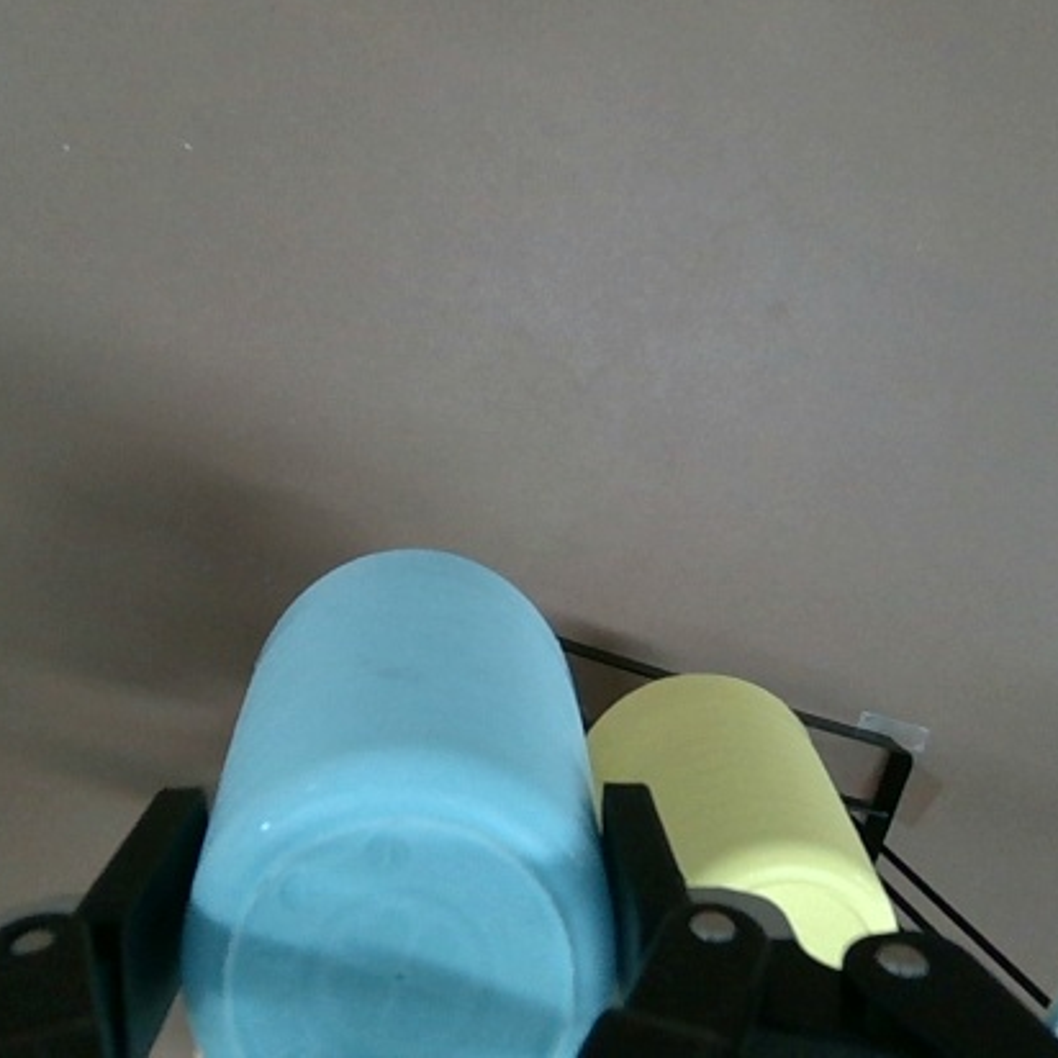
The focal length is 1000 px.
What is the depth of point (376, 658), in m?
0.157
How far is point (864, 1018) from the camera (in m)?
0.102
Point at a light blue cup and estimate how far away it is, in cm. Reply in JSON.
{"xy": [399, 892], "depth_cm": 12.3}
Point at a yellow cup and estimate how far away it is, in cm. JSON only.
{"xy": [753, 815], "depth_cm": 23.4}
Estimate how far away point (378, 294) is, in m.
0.354
